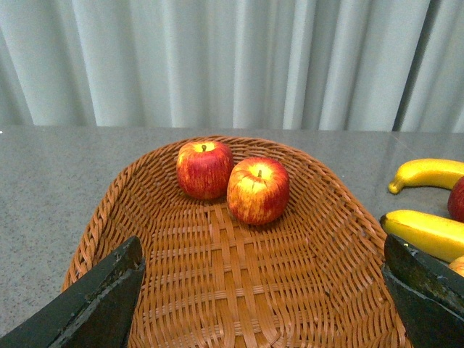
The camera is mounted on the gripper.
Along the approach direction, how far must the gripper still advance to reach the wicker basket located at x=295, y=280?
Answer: 10.1 centimeters
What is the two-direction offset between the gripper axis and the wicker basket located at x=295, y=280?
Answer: Right 4.8 centimeters, down 14.0 centimeters
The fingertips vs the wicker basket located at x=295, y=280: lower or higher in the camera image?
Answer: Higher
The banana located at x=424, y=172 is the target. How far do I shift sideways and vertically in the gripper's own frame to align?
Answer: Right 26.9 centimeters, down 12.9 centimeters
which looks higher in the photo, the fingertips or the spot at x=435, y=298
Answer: The fingertips
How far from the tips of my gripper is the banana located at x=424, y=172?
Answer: 41.1 centimeters
